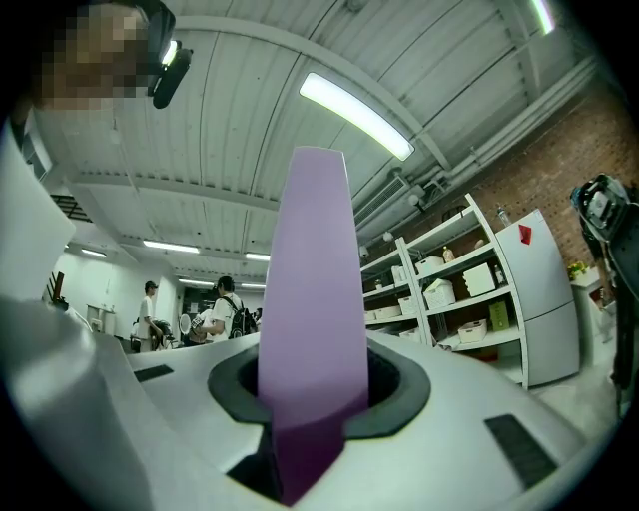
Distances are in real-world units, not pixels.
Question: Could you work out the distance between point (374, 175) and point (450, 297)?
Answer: 195.1 cm.

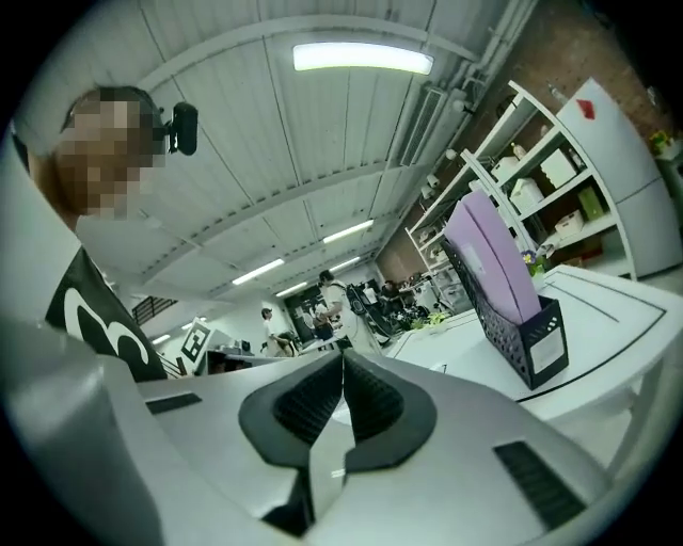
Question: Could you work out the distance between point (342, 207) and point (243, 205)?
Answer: 194.9 cm.

